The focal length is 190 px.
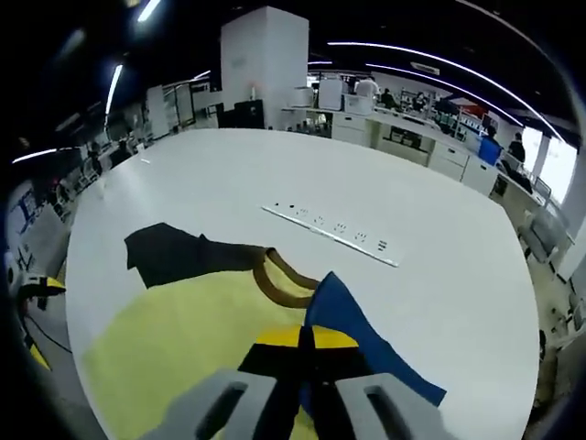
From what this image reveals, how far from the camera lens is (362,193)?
458mm

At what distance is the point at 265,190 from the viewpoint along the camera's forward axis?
1.521ft

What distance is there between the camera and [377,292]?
0.259 meters

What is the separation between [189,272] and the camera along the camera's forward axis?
0.269 meters

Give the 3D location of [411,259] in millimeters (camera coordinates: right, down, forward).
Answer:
(194, 44, 302)

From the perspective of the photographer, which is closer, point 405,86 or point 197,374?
point 197,374

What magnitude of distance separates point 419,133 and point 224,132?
5.750 feet

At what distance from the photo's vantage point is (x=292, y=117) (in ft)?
7.832

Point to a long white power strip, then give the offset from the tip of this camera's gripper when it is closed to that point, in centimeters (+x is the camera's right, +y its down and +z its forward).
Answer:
(330, 236), offset (3.9, -5.2, 21.7)

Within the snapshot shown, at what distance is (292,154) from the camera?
658 mm

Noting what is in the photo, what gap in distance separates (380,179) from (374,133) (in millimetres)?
2008

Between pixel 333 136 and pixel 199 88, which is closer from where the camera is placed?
pixel 333 136

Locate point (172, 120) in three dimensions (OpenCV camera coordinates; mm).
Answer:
(-3684, -3254, 3856)

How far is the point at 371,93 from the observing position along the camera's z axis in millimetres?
2882

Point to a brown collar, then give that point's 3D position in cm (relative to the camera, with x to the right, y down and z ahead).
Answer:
[279, 284], at (-3.1, 6.9, 26.3)

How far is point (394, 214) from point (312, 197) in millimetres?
191

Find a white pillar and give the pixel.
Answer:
(261, 64)

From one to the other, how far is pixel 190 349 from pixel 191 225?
260 millimetres

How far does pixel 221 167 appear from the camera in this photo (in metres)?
0.584

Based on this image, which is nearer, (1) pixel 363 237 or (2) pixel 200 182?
(1) pixel 363 237
